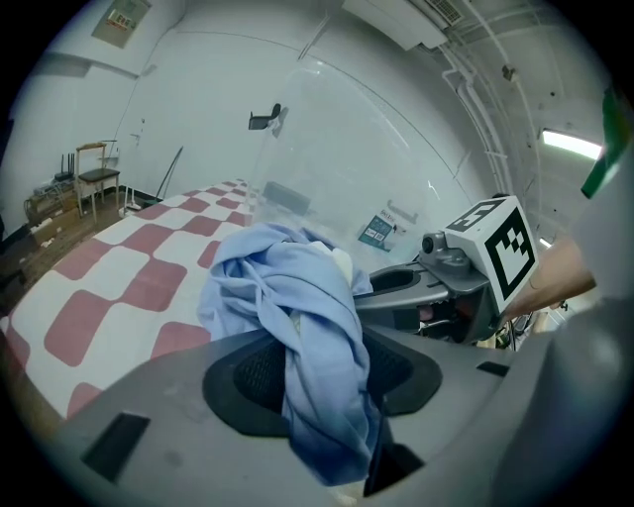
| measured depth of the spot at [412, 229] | 0.374 metres |
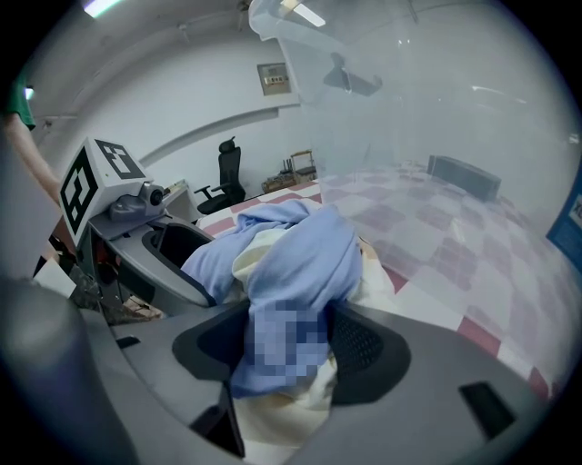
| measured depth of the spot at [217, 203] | 1.446 metres |
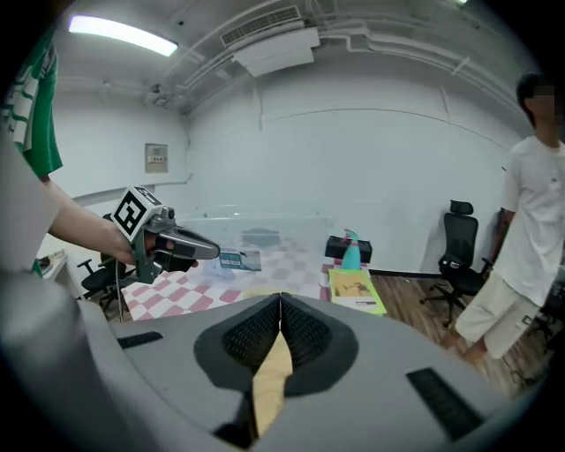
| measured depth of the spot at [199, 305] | 0.383 metres |
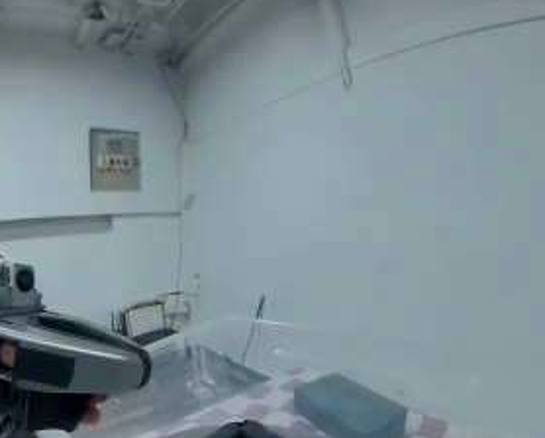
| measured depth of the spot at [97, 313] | 2.221 metres |
